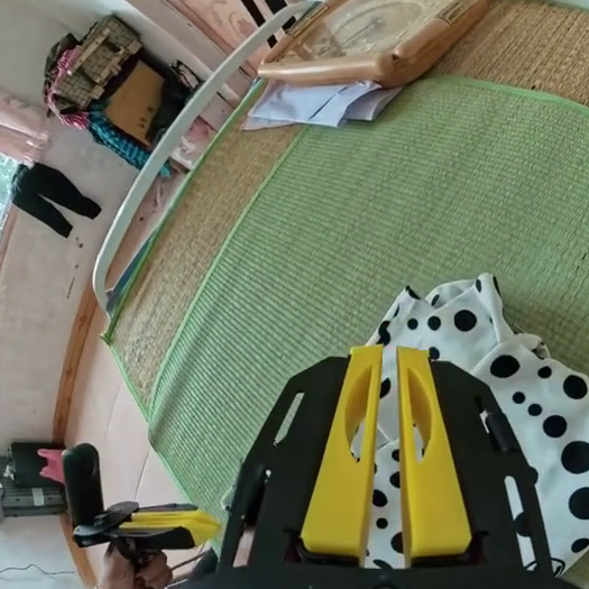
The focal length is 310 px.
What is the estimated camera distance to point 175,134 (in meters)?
0.581

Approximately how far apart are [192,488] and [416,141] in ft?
1.589

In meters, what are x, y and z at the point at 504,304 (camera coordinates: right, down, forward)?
(0.155, 0.002, 0.201)

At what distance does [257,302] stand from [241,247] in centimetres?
9.2

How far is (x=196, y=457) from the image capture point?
36.0 centimetres

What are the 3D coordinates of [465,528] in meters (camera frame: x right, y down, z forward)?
(0.033, 0.048, 0.046)

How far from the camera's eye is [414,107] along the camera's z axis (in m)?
0.329

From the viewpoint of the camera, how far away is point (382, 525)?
0.626ft

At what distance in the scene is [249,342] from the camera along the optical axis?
0.356 meters

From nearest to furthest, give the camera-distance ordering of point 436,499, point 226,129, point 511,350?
point 436,499 → point 511,350 → point 226,129

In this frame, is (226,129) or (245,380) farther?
(226,129)

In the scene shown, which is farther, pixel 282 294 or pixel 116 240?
pixel 116 240

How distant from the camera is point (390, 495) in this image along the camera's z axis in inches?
7.66

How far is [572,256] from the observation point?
6.93 inches

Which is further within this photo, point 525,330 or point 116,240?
point 116,240

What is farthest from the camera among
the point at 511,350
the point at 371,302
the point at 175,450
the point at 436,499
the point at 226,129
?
the point at 226,129

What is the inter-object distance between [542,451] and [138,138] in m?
2.401

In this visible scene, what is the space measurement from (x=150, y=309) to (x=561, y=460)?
0.589 meters

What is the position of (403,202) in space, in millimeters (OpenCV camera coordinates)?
(100, -92, 290)

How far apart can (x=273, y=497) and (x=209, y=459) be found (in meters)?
0.334

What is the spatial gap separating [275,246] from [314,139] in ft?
0.534

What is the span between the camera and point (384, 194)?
1.011 feet

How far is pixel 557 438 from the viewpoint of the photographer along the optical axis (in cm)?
13.3
